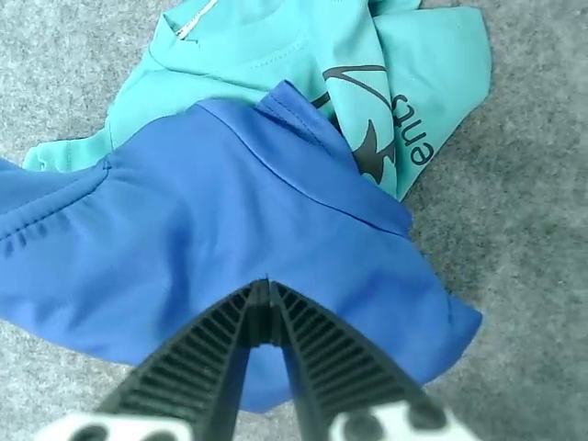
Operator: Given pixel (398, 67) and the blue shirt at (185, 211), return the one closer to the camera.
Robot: the blue shirt at (185, 211)
